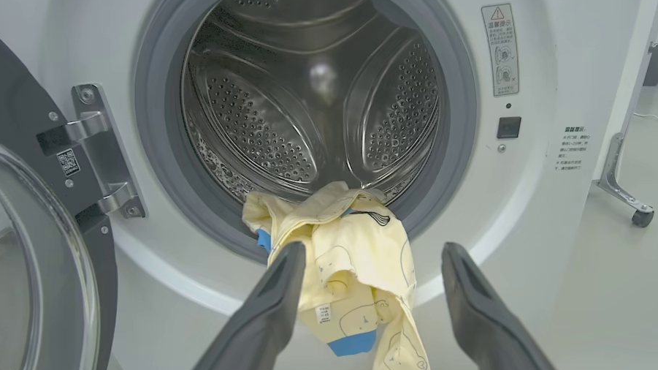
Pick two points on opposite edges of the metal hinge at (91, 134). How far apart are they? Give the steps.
Actual size ≈ 12.4 cm
Opposite edges: (75, 86), (119, 212)
Size in pixels = √((119 − 75)² + (212 − 86)²) = 133 px
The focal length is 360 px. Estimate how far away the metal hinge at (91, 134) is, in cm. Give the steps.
Depth = focal length × actual size / size in pixels = 360 × 12.4 / 133 = 33.6 cm
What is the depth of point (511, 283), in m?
0.45
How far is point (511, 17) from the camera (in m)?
0.32
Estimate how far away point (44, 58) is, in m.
0.29
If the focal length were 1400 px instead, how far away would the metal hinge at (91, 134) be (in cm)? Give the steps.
Depth = focal length × actual size / size in pixels = 1400 × 12.4 / 133 = 130.5 cm
